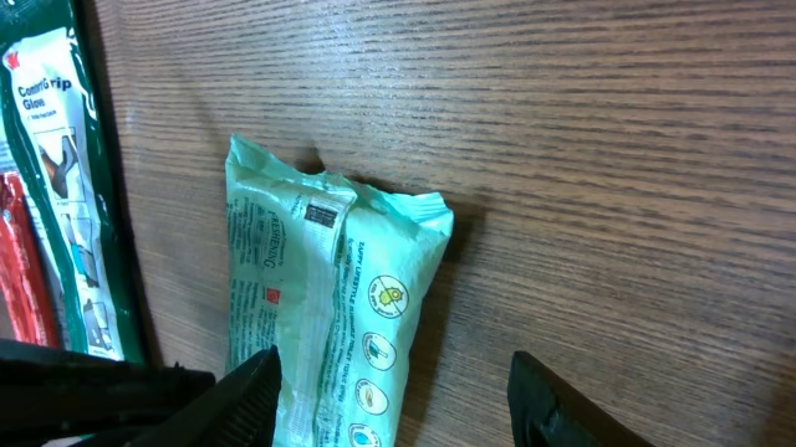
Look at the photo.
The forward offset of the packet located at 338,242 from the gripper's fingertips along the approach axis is 1.2 inches.
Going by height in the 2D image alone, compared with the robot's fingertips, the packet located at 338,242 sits higher.
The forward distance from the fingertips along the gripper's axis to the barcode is 1.4 inches.
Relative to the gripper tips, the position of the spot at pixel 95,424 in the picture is lower.
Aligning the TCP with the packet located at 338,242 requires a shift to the left.
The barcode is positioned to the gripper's left.
